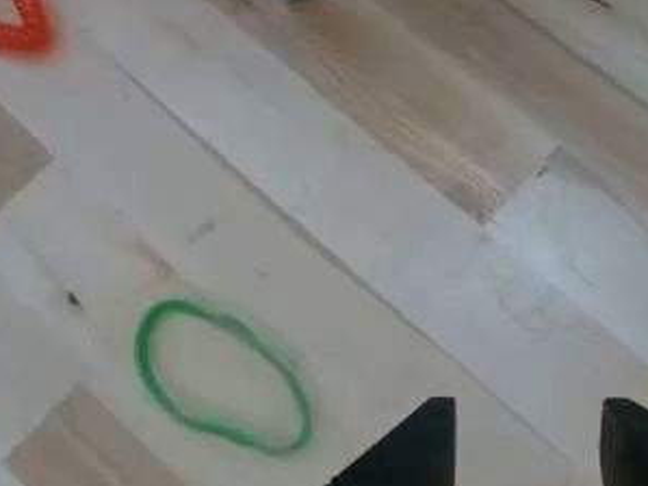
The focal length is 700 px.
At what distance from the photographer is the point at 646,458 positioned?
0.075 meters

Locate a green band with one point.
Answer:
(219, 372)

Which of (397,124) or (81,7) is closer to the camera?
(397,124)

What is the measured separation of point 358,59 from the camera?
290mm

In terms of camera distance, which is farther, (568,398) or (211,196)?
(211,196)

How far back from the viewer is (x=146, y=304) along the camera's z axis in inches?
10.92

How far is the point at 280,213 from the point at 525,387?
0.113 metres

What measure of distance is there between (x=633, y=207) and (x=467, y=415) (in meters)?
0.099

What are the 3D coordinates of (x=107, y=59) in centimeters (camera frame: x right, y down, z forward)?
(-8.5, -7.3, 31.4)

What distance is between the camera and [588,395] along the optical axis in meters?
0.230

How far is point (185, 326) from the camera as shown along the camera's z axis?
27.1cm

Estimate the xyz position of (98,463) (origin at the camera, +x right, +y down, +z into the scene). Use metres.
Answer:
(-0.079, 0.079, 0.263)

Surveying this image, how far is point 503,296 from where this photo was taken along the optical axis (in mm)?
248

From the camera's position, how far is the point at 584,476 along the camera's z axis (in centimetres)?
22.3

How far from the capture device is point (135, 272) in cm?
28.2

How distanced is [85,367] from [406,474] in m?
0.222

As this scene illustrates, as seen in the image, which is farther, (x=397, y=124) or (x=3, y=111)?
(x=3, y=111)

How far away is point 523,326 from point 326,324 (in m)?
0.072
